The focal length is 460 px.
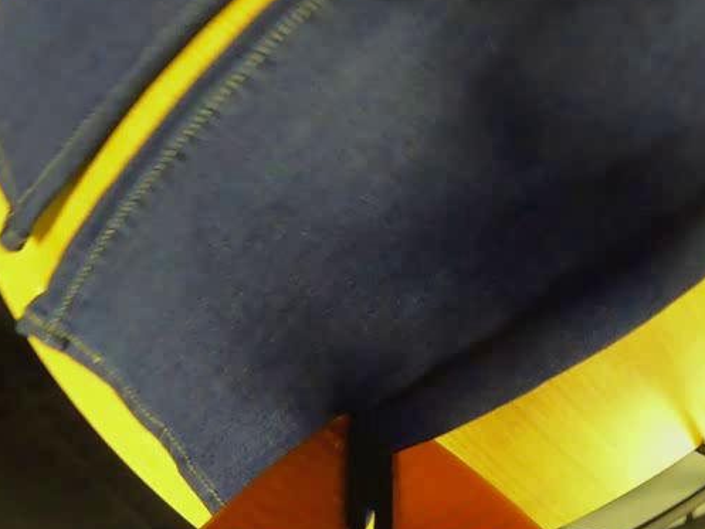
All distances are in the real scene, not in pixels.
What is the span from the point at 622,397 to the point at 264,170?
0.503 ft

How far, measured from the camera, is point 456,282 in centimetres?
13.9

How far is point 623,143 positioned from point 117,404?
0.785 feet

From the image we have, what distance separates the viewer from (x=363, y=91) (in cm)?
13.6

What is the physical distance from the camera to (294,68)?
0.14 metres

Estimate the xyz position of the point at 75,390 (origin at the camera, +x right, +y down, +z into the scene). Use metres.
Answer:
(-0.142, 0.074, 0.193)

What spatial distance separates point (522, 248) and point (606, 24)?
0.09 meters

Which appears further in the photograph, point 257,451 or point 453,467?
point 257,451

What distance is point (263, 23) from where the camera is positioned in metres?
0.14

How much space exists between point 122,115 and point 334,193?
0.331ft

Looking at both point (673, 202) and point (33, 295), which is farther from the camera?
point (33, 295)

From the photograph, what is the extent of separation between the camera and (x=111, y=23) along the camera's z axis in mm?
151

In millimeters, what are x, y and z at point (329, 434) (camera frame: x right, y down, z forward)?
(-8, 60, 132)

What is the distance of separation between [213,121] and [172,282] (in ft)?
0.23

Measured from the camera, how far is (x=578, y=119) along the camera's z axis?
0.12 meters

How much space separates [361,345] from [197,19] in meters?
0.15

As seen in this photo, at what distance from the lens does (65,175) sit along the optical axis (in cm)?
16.8

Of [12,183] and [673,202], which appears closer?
[673,202]

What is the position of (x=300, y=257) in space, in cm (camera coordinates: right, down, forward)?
(-1.8, -0.3, 15.0)

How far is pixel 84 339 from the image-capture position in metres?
0.17

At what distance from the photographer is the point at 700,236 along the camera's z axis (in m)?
0.11
